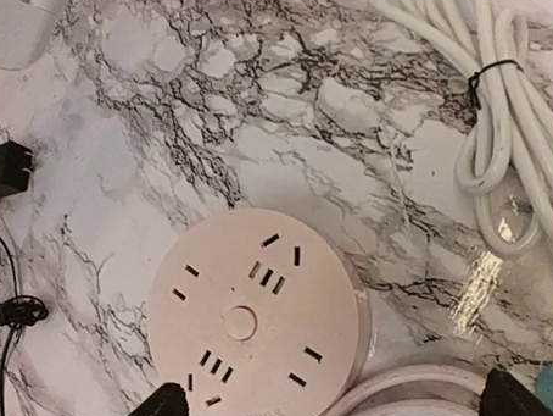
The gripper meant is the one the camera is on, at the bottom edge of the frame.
Question: Is the gripper currently to the right of the plug at pixel 1,177, so that it must move left?
(A) Yes (B) No
Answer: A

Question: Along the gripper's pointing direction, would the plug at pixel 1,177 lie beyond a 4 in advance?
(A) Yes (B) No
Answer: A

Question: How far away along the pointing direction is the pink round socket at pixel 256,312 from the gripper fingertips?
(A) 2.7 in (B) 4.5 in
Answer: A

Question: If you want to line up with the pink round socket at pixel 256,312, is it a left or a right move?
(A) left (B) right
Answer: A

